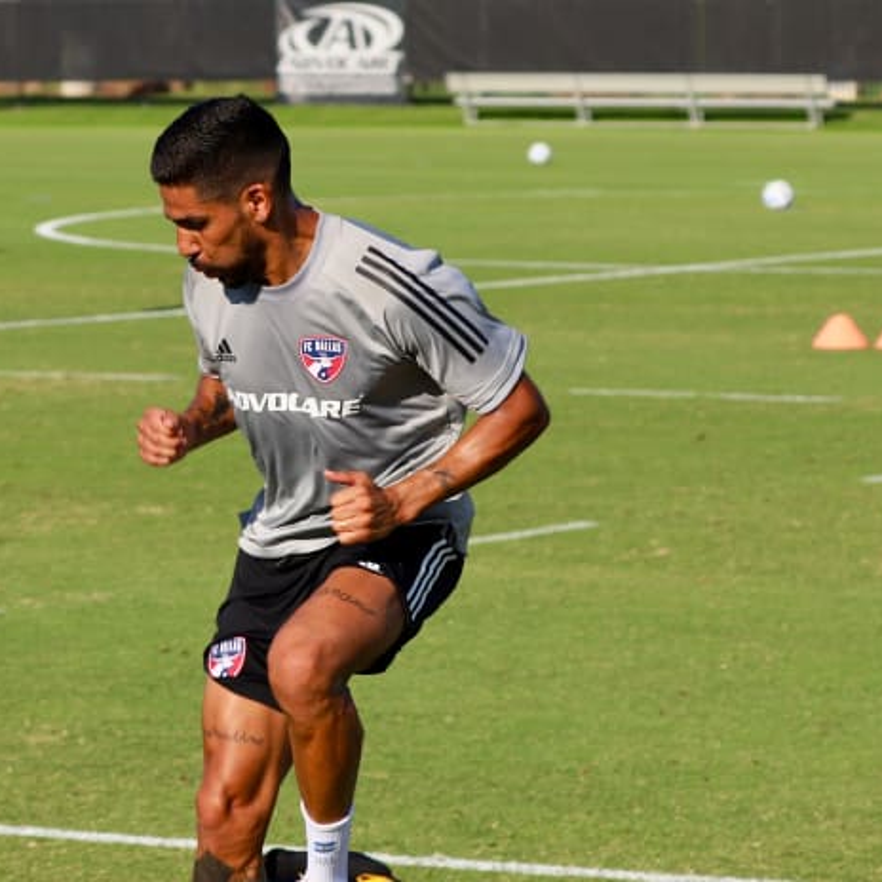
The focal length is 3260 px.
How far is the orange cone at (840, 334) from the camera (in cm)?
2067.2
